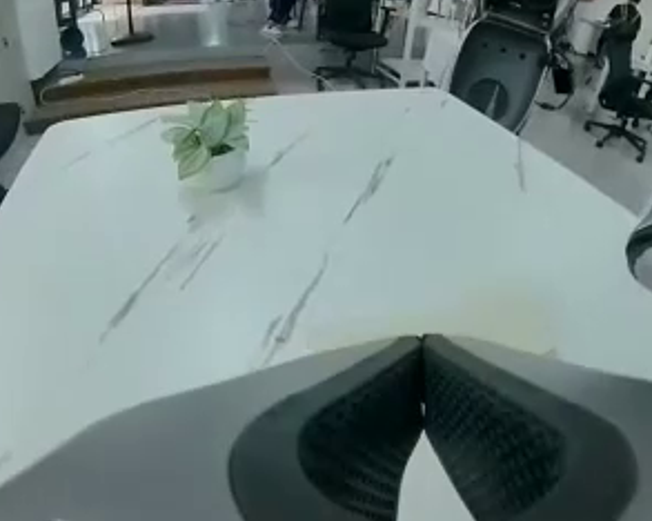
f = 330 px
How far does the camera sit from pixel column 506, row 232 (metres)? Round it. Format: JSON
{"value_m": 0.30}
Work out whether pixel column 285, row 52 or pixel column 537, row 237 is the more distant one. Format: JSON
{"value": "pixel column 285, row 52"}
Tell me the distance from the camera to pixel column 301, row 125. I need it in metres. Round it. Format: JSON
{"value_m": 0.46}
Compare the depth of pixel column 455, row 315 and pixel column 145, row 87. Which is farther? Format: JSON
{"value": "pixel column 145, row 87"}
Judging from the image, how far is pixel column 314, row 79 from pixel column 285, row 52 (metres)? Round it. Format: JSON
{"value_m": 0.34}
Distance of pixel column 314, row 79 from the lens (metres)? Round it. Format: JSON
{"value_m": 2.73}
For the log: distance between pixel column 506, row 232 and pixel column 301, row 125 (metres)? Round it. Format: JSON
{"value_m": 0.31}
how far pixel column 537, row 237 from pixel column 455, row 315
I need it in metres. Round it. Format: JSON
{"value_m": 0.15}
